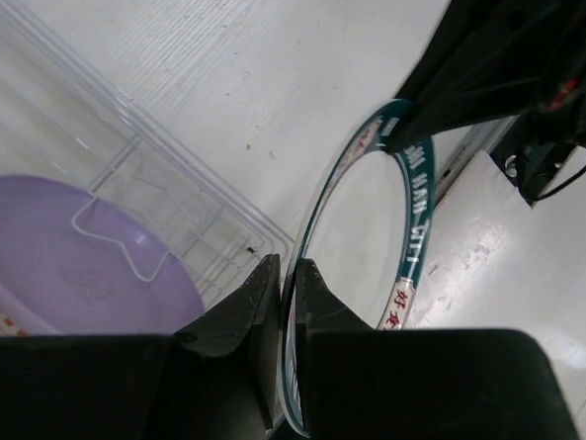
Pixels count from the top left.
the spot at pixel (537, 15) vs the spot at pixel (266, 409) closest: The spot at pixel (266, 409).
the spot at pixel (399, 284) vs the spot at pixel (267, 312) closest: The spot at pixel (267, 312).
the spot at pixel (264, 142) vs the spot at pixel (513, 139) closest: The spot at pixel (264, 142).
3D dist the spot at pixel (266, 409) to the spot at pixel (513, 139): 565 mm.
